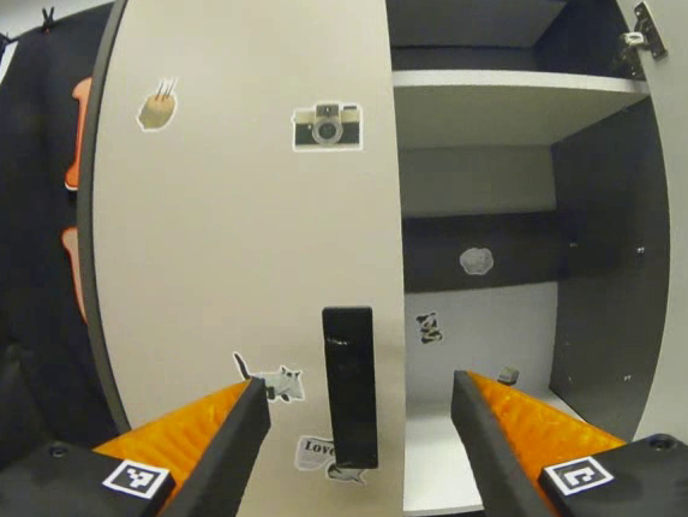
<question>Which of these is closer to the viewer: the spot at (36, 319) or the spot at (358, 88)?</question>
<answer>The spot at (358, 88).</answer>
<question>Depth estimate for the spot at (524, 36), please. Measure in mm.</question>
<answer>445 millimeters.</answer>
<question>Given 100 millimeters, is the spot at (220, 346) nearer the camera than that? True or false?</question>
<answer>False.</answer>
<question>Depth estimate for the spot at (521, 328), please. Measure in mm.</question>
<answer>607 millimeters.</answer>
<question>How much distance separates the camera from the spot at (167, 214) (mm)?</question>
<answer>271 millimeters.</answer>
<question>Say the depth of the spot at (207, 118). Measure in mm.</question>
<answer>260 millimeters.</answer>
